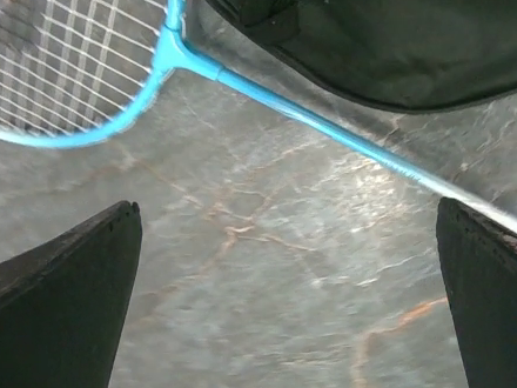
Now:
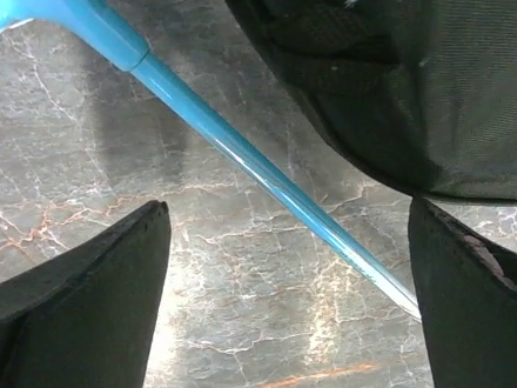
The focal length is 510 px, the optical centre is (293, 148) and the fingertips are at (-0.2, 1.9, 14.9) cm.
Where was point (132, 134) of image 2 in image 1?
[244, 127]
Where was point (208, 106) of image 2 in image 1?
[275, 94]
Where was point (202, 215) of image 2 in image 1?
[301, 170]
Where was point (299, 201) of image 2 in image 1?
[357, 142]
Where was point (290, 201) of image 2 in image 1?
[351, 144]
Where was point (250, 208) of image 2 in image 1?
[329, 157]
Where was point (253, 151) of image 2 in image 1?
[312, 114]
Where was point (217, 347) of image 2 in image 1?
[353, 281]
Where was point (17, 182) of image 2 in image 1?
[196, 176]
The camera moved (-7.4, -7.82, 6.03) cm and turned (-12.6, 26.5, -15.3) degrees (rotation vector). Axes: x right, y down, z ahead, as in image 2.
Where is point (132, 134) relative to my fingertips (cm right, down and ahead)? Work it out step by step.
Same point in image 1: (244, 127)
Lens distortion: small
Corrected for the turn = (244, 127) rotated by (12.6, -26.5, 15.3) degrees = (-4, -54)
Parallax in y = -54 - 134 = -188 px
Pixels from centre = -54 - 148 = -202 px
Depth = (focal length * move down - pixels from centre * move ahead) / parallax = (510 * (-7.82) - (-202) * 6.03) / (-188) = (-3988.2 - (-1218.06)) / (-188) = -2770.14 / (-188) = 14.7 cm
Right of the camera = (x - centre x) * depth / focal length = (132 - 293) * 14.7 / 510 = -4.6 cm
Down from the camera = (y - centre y) * depth / focal length = (134 - 148) * 14.7 / 510 = -0.4 cm
Offset = (right, down, depth) - fingertips = (-4.6, -0.4, 14.7) - (-0.2, 1.9, 14.9) = (-4.4, -2.3, -0.2) cm
Would the fingertips close on that exact spot? no
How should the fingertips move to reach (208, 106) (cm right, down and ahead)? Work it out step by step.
Same point in image 1: (275, 94)
Lens distortion: small
Corrected for the turn = (275, 94) rotated by (12.6, -26.5, 15.3) degrees = (46, -79)
Parallax in y = -79 - 106 = -185 px
Pixels from centre = -79 - 148 = -227 px
Depth = (focal length * move down - pixels from centre * move ahead) / parallax = (510 * (-7.82) - (-227) * 6.03) / (-185) = (-3988.2 - (-1368.81)) / (-185) = -2619.39 / (-185) = 14.2 cm
Right of the camera = (x - centre x) * depth / focal length = (208 - 293) * 14.2 / 510 = -2.4 cm
Down from the camera = (y - centre y) * depth / focal length = (106 - 148) * 14.2 / 510 = -1.2 cm
Offset = (right, down, depth) - fingertips = (-2.4, -1.2, 14.2) - (-0.2, 1.9, 14.9) = (-2.2, -3.1, -0.7) cm
Would the fingertips close on that exact spot? no
